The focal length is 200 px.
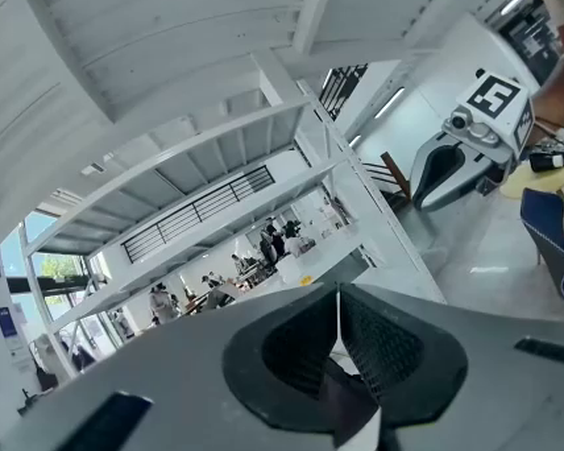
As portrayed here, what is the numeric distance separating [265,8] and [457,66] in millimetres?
3863

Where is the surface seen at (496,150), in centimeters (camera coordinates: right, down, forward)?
(22.9, -7.3, 12.6)

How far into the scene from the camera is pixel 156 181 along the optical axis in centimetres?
109.8

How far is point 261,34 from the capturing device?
138.3 centimetres

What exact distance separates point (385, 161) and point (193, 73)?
399.6cm

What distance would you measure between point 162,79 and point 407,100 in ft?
16.148

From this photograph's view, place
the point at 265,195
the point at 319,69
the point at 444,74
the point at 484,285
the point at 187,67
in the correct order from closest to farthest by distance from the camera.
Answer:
the point at 265,195
the point at 484,285
the point at 187,67
the point at 319,69
the point at 444,74

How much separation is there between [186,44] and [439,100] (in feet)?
15.289

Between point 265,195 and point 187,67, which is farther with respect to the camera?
point 187,67

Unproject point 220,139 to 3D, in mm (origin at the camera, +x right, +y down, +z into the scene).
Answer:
(-365, -474, 1076)

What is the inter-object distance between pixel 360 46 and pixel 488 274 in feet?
9.951

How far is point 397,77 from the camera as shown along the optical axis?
3129 millimetres

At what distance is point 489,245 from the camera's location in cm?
132.6

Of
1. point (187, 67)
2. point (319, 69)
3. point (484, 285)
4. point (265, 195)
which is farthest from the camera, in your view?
point (319, 69)

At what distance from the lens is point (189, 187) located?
1425mm

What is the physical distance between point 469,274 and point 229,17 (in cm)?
307.8

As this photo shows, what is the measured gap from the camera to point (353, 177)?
4.867 ft

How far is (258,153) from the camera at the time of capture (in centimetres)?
152.1

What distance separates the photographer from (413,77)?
9.965ft

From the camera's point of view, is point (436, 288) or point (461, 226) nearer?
point (436, 288)

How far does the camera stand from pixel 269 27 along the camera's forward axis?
1318 mm

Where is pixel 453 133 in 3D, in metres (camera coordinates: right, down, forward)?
(0.211, -0.110, 0.170)

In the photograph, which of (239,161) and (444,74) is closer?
(239,161)
